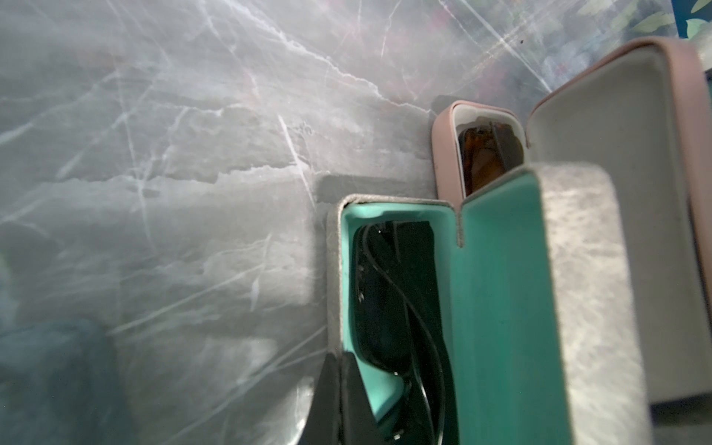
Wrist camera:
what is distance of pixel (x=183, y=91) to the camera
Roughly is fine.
9 centimeters
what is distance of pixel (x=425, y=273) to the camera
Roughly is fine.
11 centimeters
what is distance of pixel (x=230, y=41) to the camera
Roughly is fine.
10 centimeters
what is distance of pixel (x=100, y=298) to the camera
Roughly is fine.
8 centimeters
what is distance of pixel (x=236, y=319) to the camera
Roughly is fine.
9 centimeters
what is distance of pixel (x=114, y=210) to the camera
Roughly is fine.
8 centimeters
